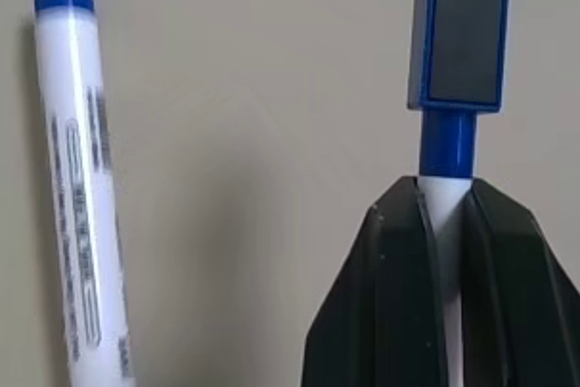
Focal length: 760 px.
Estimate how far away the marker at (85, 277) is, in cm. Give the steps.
Actual size: about 1.3 cm
Edges: (62, 280), (121, 274)
Size in the image = sqrt((121 - 62)^2 + (280 - 274)^2) = 59 px
Depth = focal length * actual size / size in the image = 760 * 1.3 / 59 = 16.7 cm
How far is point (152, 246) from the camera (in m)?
0.185
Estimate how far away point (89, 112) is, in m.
0.174
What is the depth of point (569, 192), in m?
0.192
